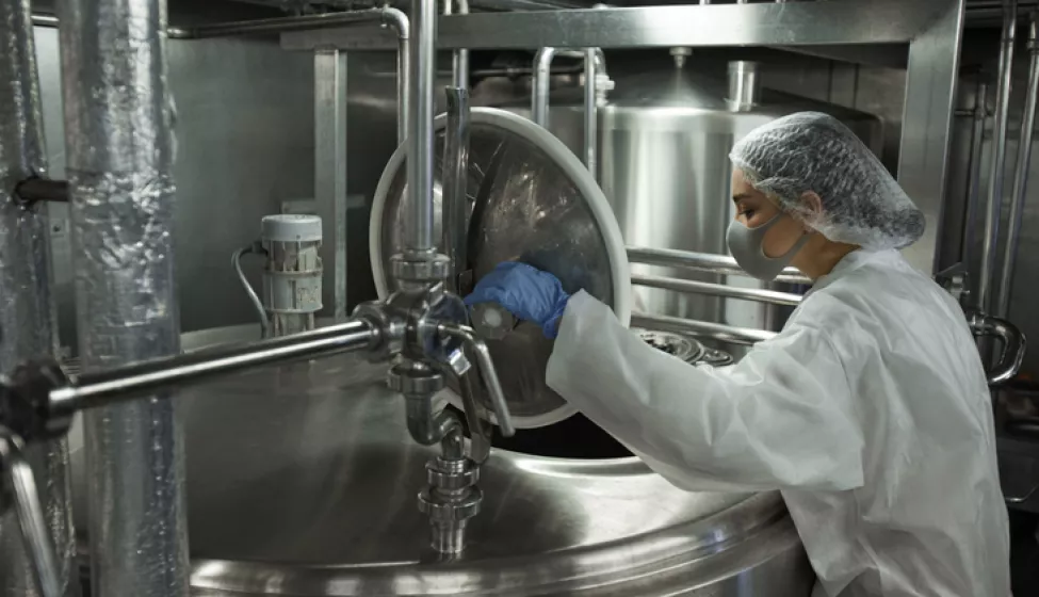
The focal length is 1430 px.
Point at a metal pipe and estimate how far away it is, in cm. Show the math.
Position in the image: (205, 367)
Edges: (48, 402), (377, 332)
Span in pixels = √((377 - 48)² + (402 - 332)²) = 336 px
Actual span ≈ 36.0 cm
Depth = focal length × actual span / span in pixels = 1430 × 36.0 / 336 = 153.2 cm
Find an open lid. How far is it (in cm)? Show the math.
Position in the image: (519, 229)
Edges: (474, 111), (573, 412)
Span in pixels = √((573 - 474)² + (412 - 111)²) = 317 px
Actual span ≈ 47.3 cm
Depth = focal length × actual span / span in pixels = 1430 × 47.3 / 317 = 213.4 cm
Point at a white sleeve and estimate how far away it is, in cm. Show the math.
Position in the image: (715, 405)
Edges: (549, 362), (862, 446)
Span in pixels = √((862 - 549)² + (446 - 362)²) = 324 px
Actual span ≈ 46.5 cm
Depth = focal length × actual span / span in pixels = 1430 × 46.5 / 324 = 205.2 cm
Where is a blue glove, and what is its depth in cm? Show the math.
Position in the image: (523, 294)
Edges: (481, 279), (565, 309)
Span in pixels = √((565 - 481)² + (309 - 279)²) = 89 px
Actual span ≈ 12.8 cm
Depth = focal length × actual span / span in pixels = 1430 × 12.8 / 89 = 205.7 cm
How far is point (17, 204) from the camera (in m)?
1.747
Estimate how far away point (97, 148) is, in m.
1.555
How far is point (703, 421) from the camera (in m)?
2.023
